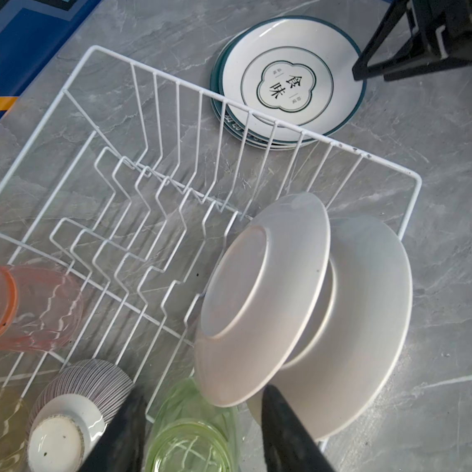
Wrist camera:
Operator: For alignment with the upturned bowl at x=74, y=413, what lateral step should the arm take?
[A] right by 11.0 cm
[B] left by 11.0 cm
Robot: [B] left by 11.0 cm
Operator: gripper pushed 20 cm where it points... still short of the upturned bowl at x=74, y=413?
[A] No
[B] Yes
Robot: [A] No
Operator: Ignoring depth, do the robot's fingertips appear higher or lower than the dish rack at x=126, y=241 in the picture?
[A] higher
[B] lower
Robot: [B] lower
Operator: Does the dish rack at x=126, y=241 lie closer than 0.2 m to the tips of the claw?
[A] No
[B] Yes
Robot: [A] No
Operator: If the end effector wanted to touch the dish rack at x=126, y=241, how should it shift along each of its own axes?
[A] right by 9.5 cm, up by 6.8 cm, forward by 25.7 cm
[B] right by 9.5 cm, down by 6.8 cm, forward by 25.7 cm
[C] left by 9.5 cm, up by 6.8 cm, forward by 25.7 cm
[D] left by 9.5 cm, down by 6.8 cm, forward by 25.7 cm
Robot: [D] left by 9.5 cm, down by 6.8 cm, forward by 25.7 cm
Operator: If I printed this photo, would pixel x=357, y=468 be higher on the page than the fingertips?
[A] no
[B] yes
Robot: [A] no
